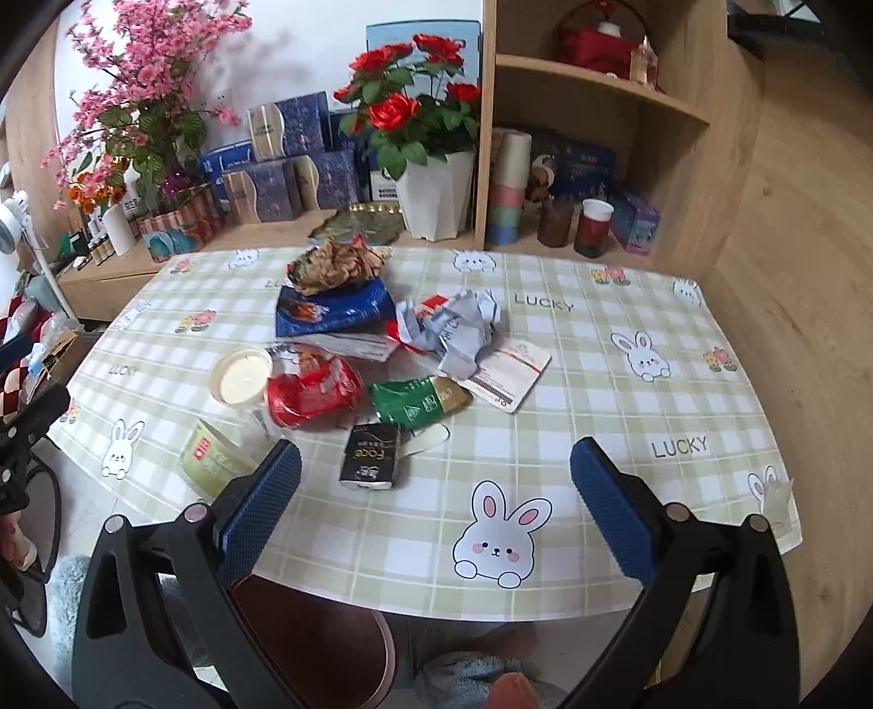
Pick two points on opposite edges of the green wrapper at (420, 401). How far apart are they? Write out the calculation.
Real span ≈ 5.0 cm
Edge pixels: (418, 378), (424, 428)
Span in pixels = √((424 - 418)² + (428 - 378)²) = 50 px
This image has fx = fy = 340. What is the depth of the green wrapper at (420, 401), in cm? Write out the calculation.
Distance from the camera = focal length × real span / span in pixels = 340 × 5.0 / 50 = 34.0 cm
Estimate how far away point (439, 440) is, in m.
0.323
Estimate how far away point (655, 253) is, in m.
0.628
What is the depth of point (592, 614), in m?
0.194
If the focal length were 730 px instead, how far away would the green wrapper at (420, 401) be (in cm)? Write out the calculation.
Distance from the camera = focal length × real span / span in pixels = 730 × 5.0 / 50 = 73.0 cm
